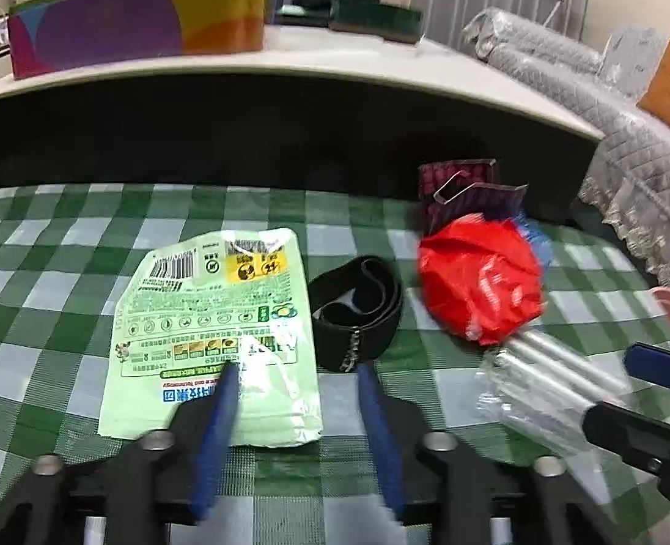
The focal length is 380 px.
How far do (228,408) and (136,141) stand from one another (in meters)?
0.229

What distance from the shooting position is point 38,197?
239 millimetres

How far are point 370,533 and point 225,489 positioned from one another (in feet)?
0.192

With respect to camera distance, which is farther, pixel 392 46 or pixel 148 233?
pixel 392 46

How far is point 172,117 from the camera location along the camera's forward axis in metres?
0.232

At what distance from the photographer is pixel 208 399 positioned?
0.307ft

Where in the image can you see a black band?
[354,304]

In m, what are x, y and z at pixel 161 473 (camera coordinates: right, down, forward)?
(-0.036, 0.043, 0.066)

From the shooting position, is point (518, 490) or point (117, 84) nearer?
point (518, 490)

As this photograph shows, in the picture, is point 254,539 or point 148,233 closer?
point 254,539

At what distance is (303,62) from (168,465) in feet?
0.824

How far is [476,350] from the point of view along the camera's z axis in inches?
7.65

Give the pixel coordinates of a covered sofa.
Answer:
(661,172)

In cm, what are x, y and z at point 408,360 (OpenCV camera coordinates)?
(3.8, 4.4, 18.4)

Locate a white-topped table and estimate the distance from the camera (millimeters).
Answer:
[299, 66], 223 millimeters

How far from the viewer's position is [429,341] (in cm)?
19.5

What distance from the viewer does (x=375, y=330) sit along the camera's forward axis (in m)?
0.168

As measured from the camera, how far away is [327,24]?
504mm

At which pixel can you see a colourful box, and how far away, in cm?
(140, 23), 21.0 cm

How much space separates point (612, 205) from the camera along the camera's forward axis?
726 millimetres

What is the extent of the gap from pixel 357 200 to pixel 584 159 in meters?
0.208

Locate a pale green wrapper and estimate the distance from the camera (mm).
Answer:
(214,335), 158 mm
